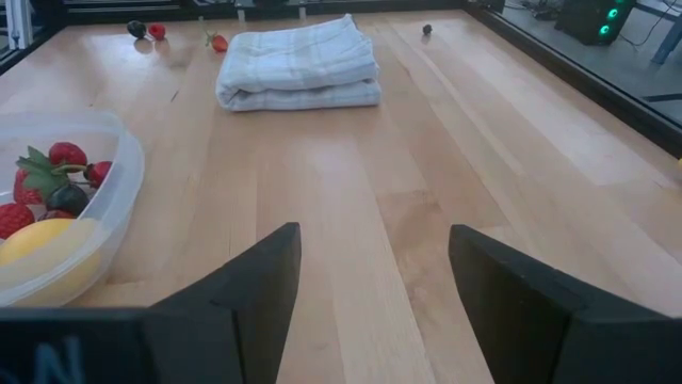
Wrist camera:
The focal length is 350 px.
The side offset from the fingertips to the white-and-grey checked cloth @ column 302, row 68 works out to 2.0 inches left.
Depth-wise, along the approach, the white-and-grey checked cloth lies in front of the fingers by 11.1 inches.
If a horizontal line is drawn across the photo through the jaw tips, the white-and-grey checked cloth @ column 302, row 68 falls above it.
